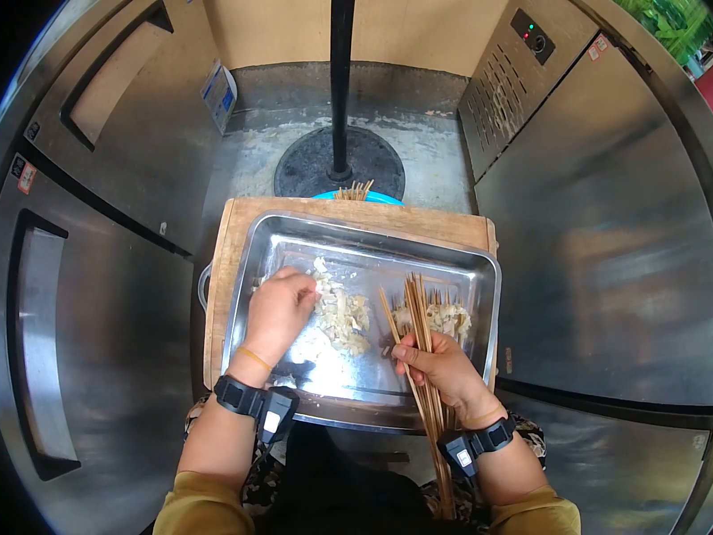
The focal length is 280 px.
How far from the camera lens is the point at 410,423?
353 millimetres

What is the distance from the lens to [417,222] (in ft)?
1.472

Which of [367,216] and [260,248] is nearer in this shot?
[260,248]

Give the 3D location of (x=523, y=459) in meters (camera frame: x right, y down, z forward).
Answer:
(0.195, 0.234, 0.225)

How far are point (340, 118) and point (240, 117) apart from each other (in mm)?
557

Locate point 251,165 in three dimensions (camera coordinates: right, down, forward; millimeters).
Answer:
(-369, -349, 853)

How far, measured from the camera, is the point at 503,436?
0.798 feet

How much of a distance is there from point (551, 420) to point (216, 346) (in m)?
0.625

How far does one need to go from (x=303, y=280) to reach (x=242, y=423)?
19.2cm

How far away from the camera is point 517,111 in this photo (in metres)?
0.489

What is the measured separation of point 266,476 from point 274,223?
38.5 cm

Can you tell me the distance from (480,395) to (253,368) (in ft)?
0.829

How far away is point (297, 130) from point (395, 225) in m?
0.678

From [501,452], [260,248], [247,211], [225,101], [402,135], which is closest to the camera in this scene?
[501,452]

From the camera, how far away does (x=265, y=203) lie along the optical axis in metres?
0.446

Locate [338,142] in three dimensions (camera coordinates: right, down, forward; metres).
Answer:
(-0.049, -0.310, 0.634)

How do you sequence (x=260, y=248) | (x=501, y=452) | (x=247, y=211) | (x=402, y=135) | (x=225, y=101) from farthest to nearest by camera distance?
(x=402, y=135) > (x=225, y=101) > (x=247, y=211) > (x=260, y=248) > (x=501, y=452)

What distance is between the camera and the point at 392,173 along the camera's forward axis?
2.713 feet

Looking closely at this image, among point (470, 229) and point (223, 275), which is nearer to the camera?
point (223, 275)

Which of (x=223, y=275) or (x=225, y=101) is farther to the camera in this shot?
(x=225, y=101)

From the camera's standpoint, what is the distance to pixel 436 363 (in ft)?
0.953

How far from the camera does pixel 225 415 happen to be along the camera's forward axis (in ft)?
0.783

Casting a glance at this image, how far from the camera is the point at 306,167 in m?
0.807
